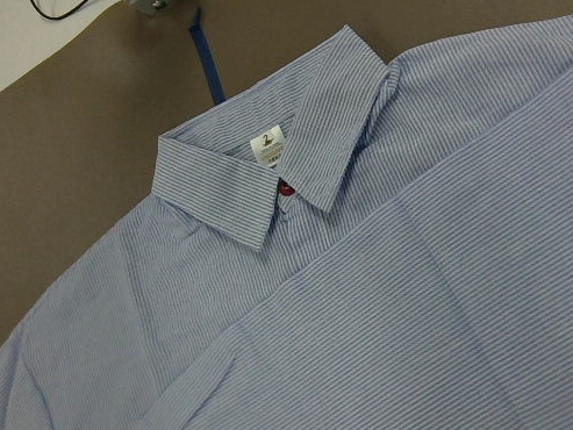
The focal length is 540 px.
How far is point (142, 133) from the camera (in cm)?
41.8
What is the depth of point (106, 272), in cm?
41.3
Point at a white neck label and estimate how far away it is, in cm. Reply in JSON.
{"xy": [264, 142], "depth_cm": 37.5}
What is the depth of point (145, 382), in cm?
38.5
